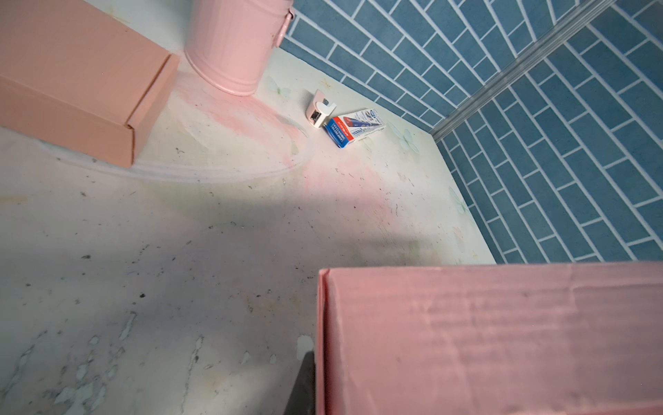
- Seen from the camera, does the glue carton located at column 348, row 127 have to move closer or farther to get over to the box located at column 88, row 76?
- closer
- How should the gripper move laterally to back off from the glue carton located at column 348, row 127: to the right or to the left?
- left
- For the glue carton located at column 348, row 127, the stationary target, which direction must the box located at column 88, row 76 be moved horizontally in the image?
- right
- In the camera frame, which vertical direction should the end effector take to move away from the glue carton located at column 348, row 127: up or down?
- down
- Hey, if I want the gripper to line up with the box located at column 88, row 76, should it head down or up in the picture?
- up
